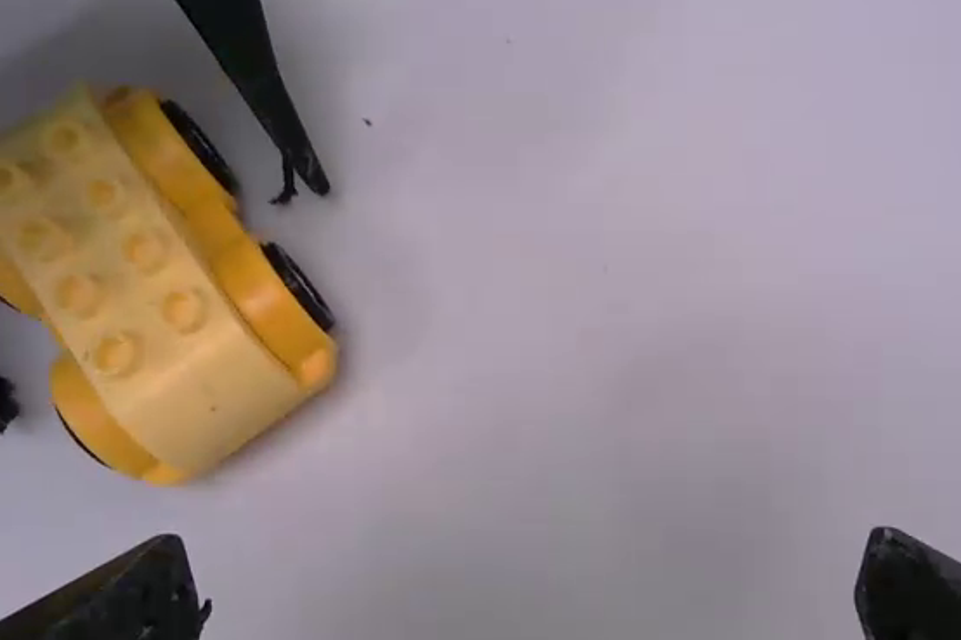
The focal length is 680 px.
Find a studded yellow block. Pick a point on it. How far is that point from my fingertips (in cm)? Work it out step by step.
Where the fingertips would meet: at (527, 571), depth ≈ 9.5 cm
Studded yellow block: at (101, 228), depth ≈ 14.7 cm
Forward = object depth − fingertip depth = 14.7 − 9.5 = 5.2 cm
Right of the fingertips ≈ -9.2 cm
Down from the fingertips ≈ -5.5 cm
Total distance = √(forward² + right² + down²) = √(5.2² + (-9.2)² + (-5.5)²) = 11.9 cm
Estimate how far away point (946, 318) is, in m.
0.19
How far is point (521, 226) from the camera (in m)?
0.19
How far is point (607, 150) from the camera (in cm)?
19.6
